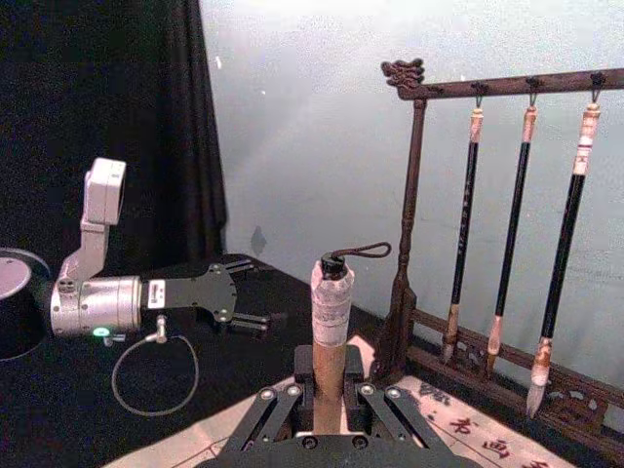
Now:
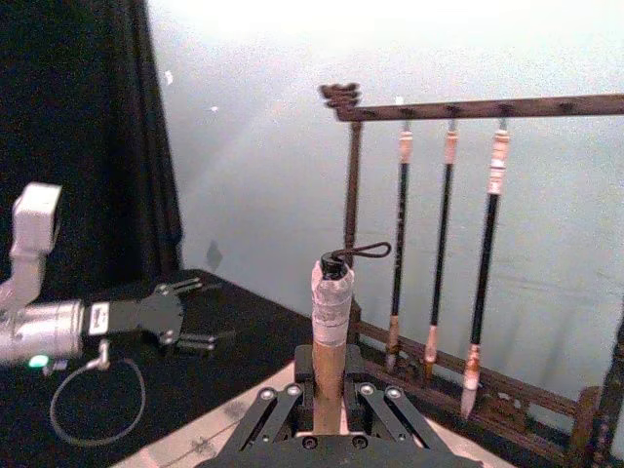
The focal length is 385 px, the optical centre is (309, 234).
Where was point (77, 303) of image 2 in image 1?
[136, 278]
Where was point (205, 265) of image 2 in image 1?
[248, 250]
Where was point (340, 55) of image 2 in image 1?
[401, 30]
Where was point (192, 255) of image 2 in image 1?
[236, 241]
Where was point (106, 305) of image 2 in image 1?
[163, 282]
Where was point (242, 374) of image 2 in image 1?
[292, 357]
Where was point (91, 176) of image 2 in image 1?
[143, 161]
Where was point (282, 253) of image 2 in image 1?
[331, 239]
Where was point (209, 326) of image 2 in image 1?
[261, 307]
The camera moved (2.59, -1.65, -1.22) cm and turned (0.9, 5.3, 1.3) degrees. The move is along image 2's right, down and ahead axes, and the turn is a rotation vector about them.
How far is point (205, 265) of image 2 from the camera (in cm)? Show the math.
In image 1: (248, 250)
Lens distortion: small
With the camera's turn undone = (248, 250) rotated by (-0.9, -5.3, -1.3) degrees = (211, 258)
Shift in y = 258 - 265 = -7 px, too small to triangulate
Estimated depth ≈ 93.7 cm
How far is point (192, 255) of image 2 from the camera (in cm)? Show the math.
In image 1: (236, 241)
Lens distortion: small
With the camera's turn undone = (236, 241) rotated by (-0.9, -5.3, -1.3) degrees = (199, 249)
Shift in x = 199 - 192 = 7 px, too small to triangulate
Estimated depth ≈ 97.4 cm
